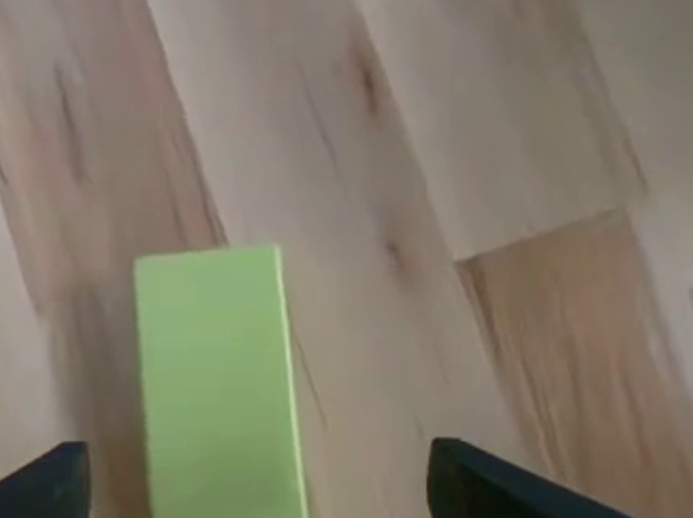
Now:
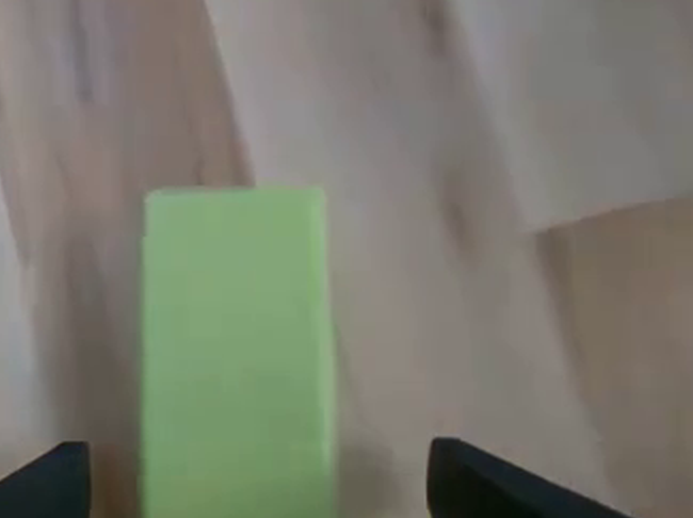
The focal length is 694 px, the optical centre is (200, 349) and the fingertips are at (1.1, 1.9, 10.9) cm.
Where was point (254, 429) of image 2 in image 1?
[237, 439]
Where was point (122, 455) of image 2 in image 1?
[131, 465]
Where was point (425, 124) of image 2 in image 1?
[365, 178]
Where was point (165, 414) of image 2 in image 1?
[164, 432]
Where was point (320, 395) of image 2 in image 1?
[288, 407]
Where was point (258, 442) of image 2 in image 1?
[241, 449]
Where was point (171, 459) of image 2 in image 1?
[171, 465]
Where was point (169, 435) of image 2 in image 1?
[168, 448]
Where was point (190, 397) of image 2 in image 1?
[184, 418]
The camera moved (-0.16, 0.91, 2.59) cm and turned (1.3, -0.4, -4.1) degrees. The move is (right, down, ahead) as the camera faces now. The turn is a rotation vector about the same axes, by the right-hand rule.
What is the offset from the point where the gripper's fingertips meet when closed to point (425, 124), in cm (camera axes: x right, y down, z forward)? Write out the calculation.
In image 1: (365, 178)
Lens distortion: small
With the camera's turn undone = (365, 178) rotated by (-1.3, 0.4, 4.1) degrees = (380, 207)
Parallax in y = 207 - 124 = 83 px
Pixels from centre = 207 - 349 = -142 px
Depth = (focal length × move down - pixels from centre × move ahead) / parallax = (694 × 0.91 - (-142) × 2.59) / 83 = (631.54 - (-367.78)) / 83 = 999.32 / 83 = 12.0 cm
Right of the camera = (x - centre x) × depth / focal length = (425 - 200) × 12.0 / 694 = 3.9 cm
Down from the camera = (y - centre y) × depth / focal length = (124 - 349) × 12.0 / 694 = -3.9 cm
Offset = (right, down, depth) - fingertips = (3.9, -3.9, 12.0) - (1.1, 1.9, 10.9) = (2.8, -5.8, 1.1) cm
Between the fingers? no
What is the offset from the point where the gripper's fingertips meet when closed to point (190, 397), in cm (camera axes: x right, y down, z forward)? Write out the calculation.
In image 1: (184, 418)
Lens distortion: small
With the camera's turn undone = (184, 418) rotated by (-1.3, 0.4, 4.1) degrees = (183, 433)
Parallax in y = 433 - 397 = 36 px
Pixels from centre = 433 - 349 = 84 px
Depth = (focal length × move down - pixels from centre × move ahead) / parallax = (694 × 0.91 - 84 × 2.59) / 36 = (631.54 - 217.56) / 36 = 413.98 / 36 = 11.5 cm
Right of the camera = (x - centre x) × depth / focal length = (190 - 200) × 11.5 / 694 = -0.2 cm
Down from the camera = (y - centre y) × depth / focal length = (397 - 349) × 11.5 / 694 = 0.8 cm
Offset = (right, down, depth) - fingertips = (-0.2, 0.8, 11.5) - (1.1, 1.9, 10.9) = (-1.3, -1.1, 0.6) cm
Between the fingers? maybe
